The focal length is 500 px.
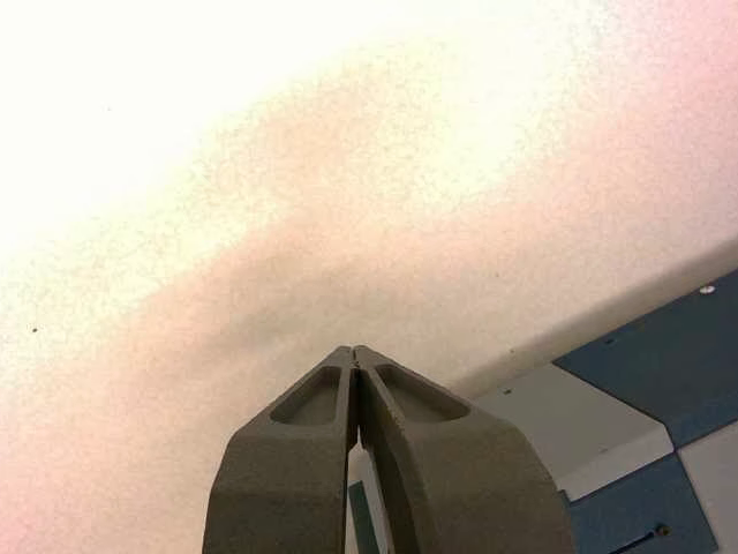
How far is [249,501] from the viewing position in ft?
0.22

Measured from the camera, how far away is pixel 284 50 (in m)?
0.23

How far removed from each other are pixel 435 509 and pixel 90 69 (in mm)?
236

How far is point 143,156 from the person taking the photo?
0.22m

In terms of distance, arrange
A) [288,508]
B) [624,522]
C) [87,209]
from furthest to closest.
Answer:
1. [87,209]
2. [624,522]
3. [288,508]

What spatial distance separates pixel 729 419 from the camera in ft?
0.57

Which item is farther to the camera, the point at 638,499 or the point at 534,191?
the point at 534,191

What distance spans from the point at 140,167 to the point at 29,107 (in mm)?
57

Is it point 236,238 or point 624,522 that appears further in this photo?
point 236,238

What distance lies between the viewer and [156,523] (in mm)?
238

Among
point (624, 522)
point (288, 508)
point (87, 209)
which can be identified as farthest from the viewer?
point (87, 209)

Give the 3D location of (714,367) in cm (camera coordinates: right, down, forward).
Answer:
(12.2, 3.2, 18.9)

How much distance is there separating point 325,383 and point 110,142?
0.18 metres

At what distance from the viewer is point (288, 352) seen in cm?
23.9

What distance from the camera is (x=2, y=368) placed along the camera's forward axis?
222mm

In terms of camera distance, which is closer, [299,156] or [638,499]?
[638,499]

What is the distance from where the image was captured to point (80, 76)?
21.6 cm

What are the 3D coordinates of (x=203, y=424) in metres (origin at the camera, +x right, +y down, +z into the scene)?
(-0.081, 0.072, 0.237)

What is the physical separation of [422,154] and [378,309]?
7.7cm

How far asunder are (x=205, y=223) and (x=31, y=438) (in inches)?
5.34

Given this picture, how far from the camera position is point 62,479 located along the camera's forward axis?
23.0cm

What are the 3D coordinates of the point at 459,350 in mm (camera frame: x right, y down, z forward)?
(43, 36, 250)
